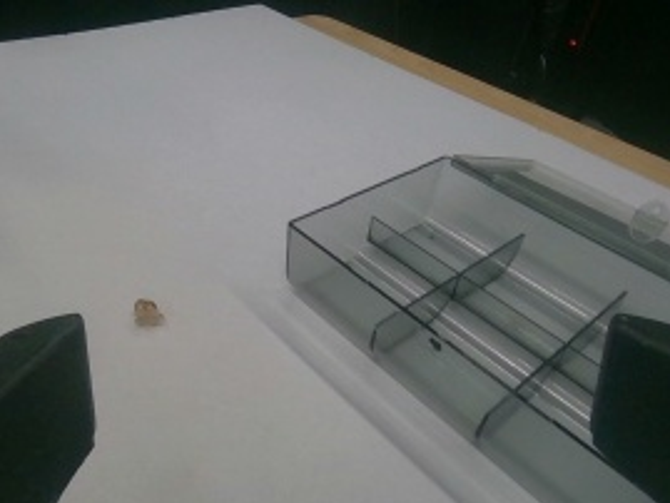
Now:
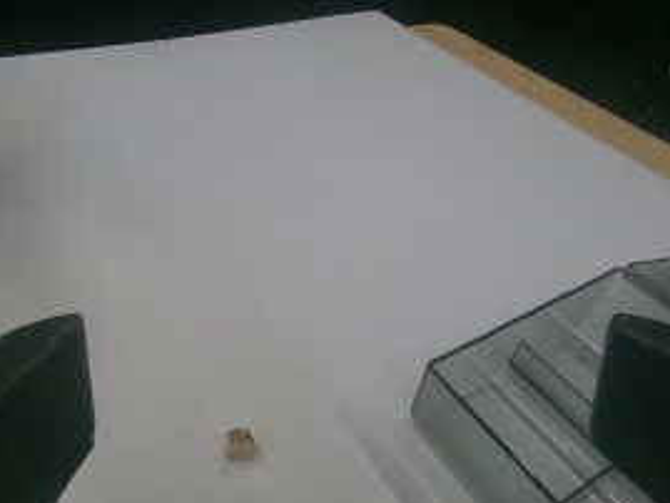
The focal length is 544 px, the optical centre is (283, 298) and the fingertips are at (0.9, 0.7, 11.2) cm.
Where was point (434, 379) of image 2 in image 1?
[298, 235]
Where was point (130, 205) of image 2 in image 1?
[39, 160]
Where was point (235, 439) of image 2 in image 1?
[141, 308]
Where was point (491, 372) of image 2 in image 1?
[355, 247]
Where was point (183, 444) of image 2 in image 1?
[96, 319]
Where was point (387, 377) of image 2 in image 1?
[270, 261]
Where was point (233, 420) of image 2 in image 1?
[138, 299]
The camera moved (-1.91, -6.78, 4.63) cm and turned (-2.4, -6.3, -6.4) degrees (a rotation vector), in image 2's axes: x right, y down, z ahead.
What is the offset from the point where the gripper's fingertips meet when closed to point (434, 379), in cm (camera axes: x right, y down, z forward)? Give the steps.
Same point in image 1: (298, 235)
Lens distortion: small
Without the rotation = (298, 235) rotated by (2.4, 6.3, 6.4) degrees = (367, 217)
Parallax in y = 217 - 379 = -162 px
Pixels from centre = 217 - 298 = -81 px
Depth = (focal length * move down - pixels from centre * move ahead) / parallax = (544 * (-6.78) - (-81) * 4.63) / (-162) = (-3688.32 - (-375.03)) / (-162) = -3313.29 / (-162) = 20.5 cm
Right of the camera = (x - centre x) * depth / focal length = (434 - 283) * 20.5 / 544 = 5.7 cm
Down from the camera = (y - centre y) * depth / focal length = (379 - 298) * 20.5 / 544 = 3.1 cm
Offset = (right, down, depth) - fingertips = (5.7, 3.1, 20.5) - (0.9, 0.7, 11.2) = (4.8, 2.4, 9.3) cm
Between the fingers? no
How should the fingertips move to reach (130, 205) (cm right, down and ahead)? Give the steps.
Same point in image 1: (39, 160)
Lens distortion: small
Without the rotation = (39, 160) rotated by (2.4, 6.3, 6.4) degrees = (123, 119)
Parallax in y = 119 - 205 = -86 px
Pixels from centre = 119 - 298 = -179 px
Depth = (focal length * move down - pixels from centre * move ahead) / parallax = (544 * (-6.78) - (-179) * 4.63) / (-86) = (-3688.32 - (-828.77)) / (-86) = -2859.55 / (-86) = 33.3 cm
Right of the camera = (x - centre x) * depth / focal length = (130 - 283) * 33.3 / 544 = -9.4 cm
Down from the camera = (y - centre y) * depth / focal length = (205 - 298) * 33.3 / 544 = -5.7 cm
Offset = (right, down, depth) - fingertips = (-9.4, -5.7, 33.3) - (0.9, 0.7, 11.2) = (-10.3, -6.4, 22.1) cm
Between the fingers? no
